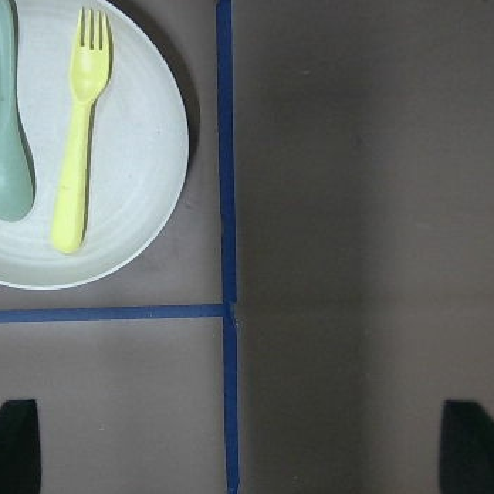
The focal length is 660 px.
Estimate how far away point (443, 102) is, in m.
0.43
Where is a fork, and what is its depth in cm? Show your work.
Position in the image: (90, 61)
Endpoints: (64, 252), (98, 11)
Size in the image = sqrt((98 - 64)^2 + (252 - 11)^2) = 243 px
Actual size: about 16.0 cm
Distance = focal length * actual size / size in the image = 660 * 16.0 / 243 = 43.5 cm
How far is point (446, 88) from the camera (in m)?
0.42
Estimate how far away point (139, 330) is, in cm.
48.2
